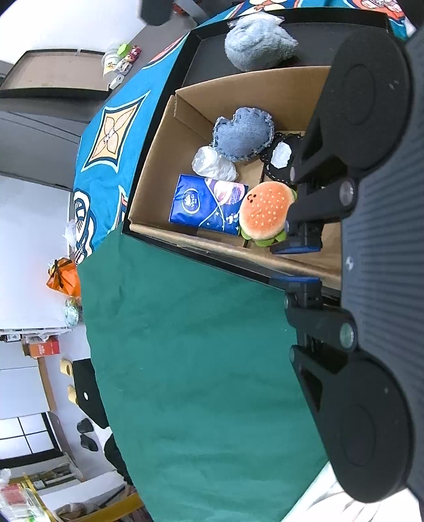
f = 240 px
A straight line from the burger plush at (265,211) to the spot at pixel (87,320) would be 0.401 meters long.
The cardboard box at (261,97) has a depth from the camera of 0.169 meters.
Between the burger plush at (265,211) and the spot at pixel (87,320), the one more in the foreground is the burger plush at (265,211).
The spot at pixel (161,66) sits 0.349 meters from the camera.
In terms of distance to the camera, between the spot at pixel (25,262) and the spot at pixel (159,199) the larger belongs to the spot at pixel (25,262).
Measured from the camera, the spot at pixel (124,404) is 0.345 meters away.
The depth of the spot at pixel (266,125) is 0.189 meters.
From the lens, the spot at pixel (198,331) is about 0.272 meters away.
